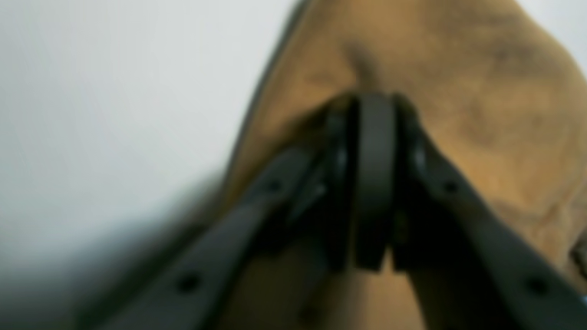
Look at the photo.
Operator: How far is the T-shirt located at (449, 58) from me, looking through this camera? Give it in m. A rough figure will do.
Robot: ~0.12 m
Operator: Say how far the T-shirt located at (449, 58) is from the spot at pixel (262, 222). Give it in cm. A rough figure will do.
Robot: ~7 cm
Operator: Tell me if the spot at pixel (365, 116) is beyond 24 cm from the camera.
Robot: no
